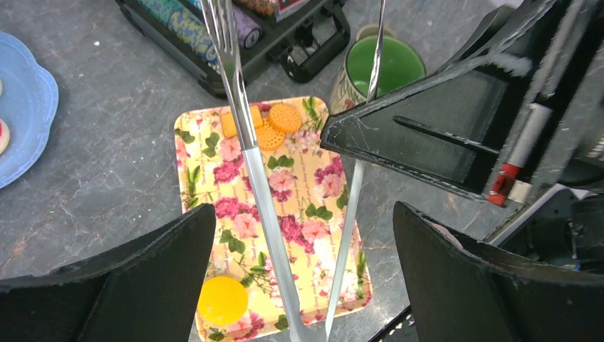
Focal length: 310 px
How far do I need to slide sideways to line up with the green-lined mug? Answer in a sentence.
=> The left-right offset of the green-lined mug with respect to the end effector is 12.4 cm right.
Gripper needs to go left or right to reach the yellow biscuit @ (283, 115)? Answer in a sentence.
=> To reach the yellow biscuit @ (283, 115), the hand has to go left.
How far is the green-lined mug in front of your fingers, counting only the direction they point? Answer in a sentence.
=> The forward distance from the fingertips along the tool axis to the green-lined mug is 26.9 cm.
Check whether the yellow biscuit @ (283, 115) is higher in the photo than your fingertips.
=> Yes.
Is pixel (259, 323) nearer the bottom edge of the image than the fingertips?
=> Yes.
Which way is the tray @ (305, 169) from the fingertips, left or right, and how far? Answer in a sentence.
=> The left/right displacement of the tray @ (305, 169) relative to the tool tip is 0.1 cm right.
